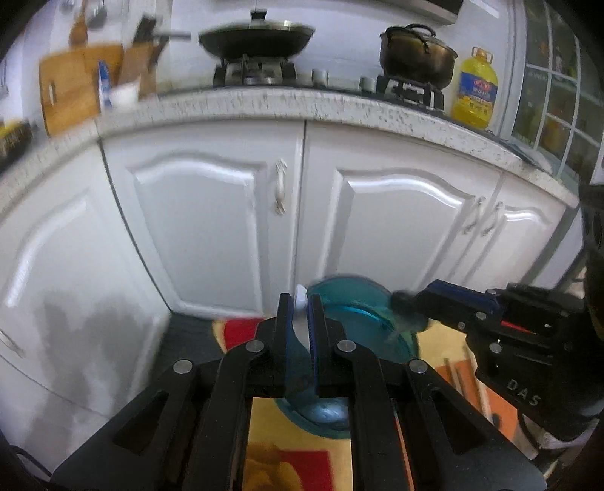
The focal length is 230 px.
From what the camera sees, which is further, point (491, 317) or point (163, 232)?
point (163, 232)

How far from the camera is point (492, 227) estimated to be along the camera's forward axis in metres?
0.443

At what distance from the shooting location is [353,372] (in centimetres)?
6.8

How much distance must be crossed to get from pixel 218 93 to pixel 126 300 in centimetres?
56.3

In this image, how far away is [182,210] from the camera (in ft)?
1.516

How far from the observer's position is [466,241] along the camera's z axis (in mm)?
485

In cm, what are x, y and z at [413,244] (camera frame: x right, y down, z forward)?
(27.0, -0.5, 50.0)

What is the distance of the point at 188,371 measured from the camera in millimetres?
66

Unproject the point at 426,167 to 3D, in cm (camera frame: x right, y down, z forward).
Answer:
(23.9, -14.9, 37.1)

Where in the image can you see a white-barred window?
(558, 94)

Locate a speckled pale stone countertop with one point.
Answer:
[302, 103]

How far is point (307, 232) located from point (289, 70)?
0.449 m

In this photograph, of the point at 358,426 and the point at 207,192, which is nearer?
the point at 358,426

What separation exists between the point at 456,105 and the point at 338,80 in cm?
48.6

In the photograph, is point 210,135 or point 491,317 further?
point 210,135

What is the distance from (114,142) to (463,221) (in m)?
0.800

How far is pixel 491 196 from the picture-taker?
0.391 meters

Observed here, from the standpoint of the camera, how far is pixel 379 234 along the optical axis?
48.7cm

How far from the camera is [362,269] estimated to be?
0.562m
